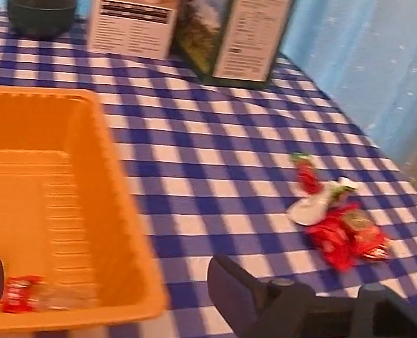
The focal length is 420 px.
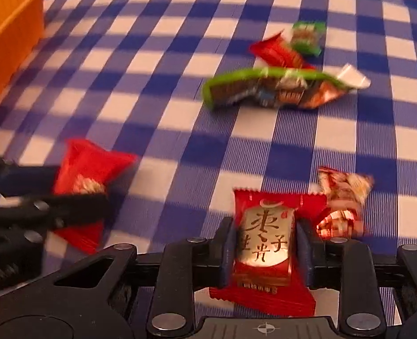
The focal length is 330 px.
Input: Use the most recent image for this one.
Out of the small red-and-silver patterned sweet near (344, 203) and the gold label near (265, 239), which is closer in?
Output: gold label
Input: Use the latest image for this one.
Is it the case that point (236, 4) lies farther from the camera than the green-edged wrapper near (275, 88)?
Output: Yes
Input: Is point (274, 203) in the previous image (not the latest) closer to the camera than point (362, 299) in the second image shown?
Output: No
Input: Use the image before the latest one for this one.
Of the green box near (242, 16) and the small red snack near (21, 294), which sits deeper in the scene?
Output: green box
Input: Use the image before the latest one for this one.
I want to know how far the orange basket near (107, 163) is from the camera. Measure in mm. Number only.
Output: 360
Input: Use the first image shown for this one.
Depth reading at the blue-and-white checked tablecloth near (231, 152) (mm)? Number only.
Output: 544
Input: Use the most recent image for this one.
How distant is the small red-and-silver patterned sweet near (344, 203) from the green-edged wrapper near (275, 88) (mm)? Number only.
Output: 89
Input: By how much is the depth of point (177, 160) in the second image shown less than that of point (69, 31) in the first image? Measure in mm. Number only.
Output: 466
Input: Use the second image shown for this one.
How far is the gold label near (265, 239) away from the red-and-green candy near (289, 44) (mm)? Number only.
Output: 173
